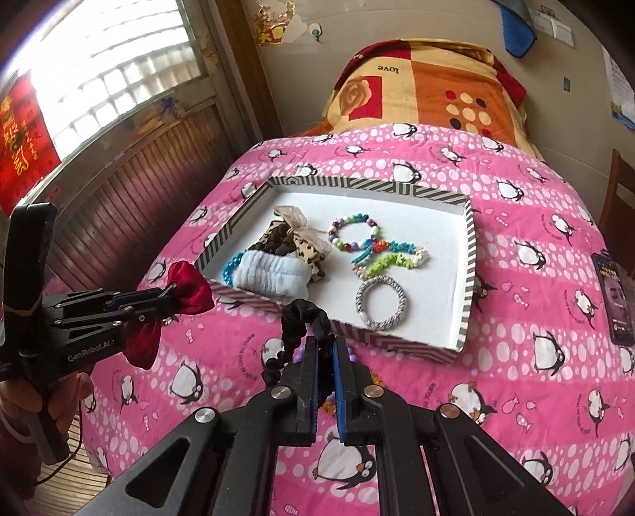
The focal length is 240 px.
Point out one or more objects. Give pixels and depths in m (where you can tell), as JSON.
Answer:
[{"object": "orange patchwork blanket", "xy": [428, 83]}, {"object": "silver bracelet", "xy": [383, 303]}, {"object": "tray", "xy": [470, 254], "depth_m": 0.229}, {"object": "bed", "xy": [535, 357]}]

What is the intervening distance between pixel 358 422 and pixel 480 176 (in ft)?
1.428

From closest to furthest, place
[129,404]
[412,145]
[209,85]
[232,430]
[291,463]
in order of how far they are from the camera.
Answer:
[232,430], [291,463], [129,404], [412,145], [209,85]

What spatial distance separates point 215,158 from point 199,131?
105mm

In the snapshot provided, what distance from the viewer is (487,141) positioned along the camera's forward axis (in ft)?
1.148

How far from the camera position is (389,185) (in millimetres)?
321

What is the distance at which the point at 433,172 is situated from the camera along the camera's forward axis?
0.357 metres

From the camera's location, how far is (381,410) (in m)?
0.069

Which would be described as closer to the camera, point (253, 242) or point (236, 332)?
point (236, 332)

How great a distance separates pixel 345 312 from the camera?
25.1 centimetres

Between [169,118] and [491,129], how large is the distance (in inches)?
29.73

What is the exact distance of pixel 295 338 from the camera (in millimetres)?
126

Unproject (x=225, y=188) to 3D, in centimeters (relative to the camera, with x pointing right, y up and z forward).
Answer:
(-19.7, 19.6, 46.0)

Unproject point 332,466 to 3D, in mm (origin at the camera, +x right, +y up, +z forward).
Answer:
(11, -155, 163)

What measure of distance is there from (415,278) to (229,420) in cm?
23.8

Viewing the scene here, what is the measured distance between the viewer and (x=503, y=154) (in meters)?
0.335

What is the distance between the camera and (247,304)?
0.931ft

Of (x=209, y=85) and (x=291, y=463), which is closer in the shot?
(x=291, y=463)
